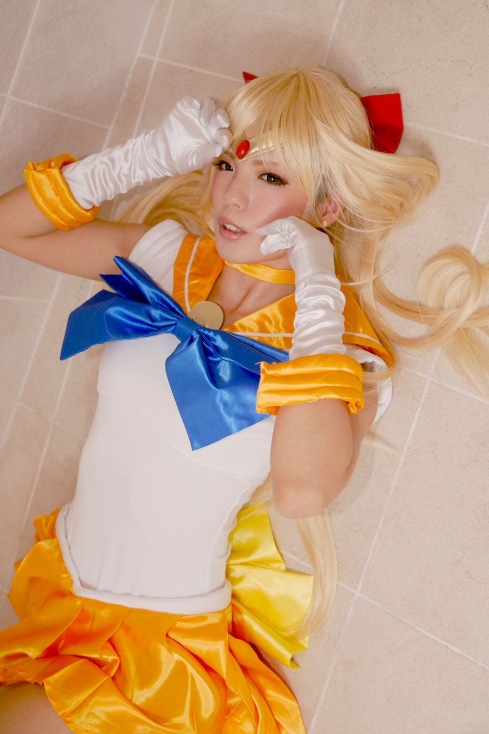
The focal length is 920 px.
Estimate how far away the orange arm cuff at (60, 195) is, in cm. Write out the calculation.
Edges: (45, 159), (77, 227)
Real span ≈ 10.1 cm
Span in pixels = √((77 − 45)² + (227 − 159)²) = 75 px
Distance = focal length × real span / span in pixels = 920 × 10.1 / 75 = 123.9 cm
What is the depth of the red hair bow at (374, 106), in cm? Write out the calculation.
Edges: (245, 83), (402, 105)
Real span ≈ 20.9 cm
Span in pixels = √((402 − 245)² + (105 − 83)²) = 159 px
Distance = focal length × real span / span in pixels = 920 × 20.9 / 159 = 120.9 cm
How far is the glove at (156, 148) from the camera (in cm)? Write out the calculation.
Edges: (75, 200), (226, 114)
Real span ≈ 22.3 cm
Span in pixels = √((226 − 75)² + (200 − 114)²) = 174 px
Distance = focal length × real span / span in pixels = 920 × 22.3 / 174 = 117.9 cm
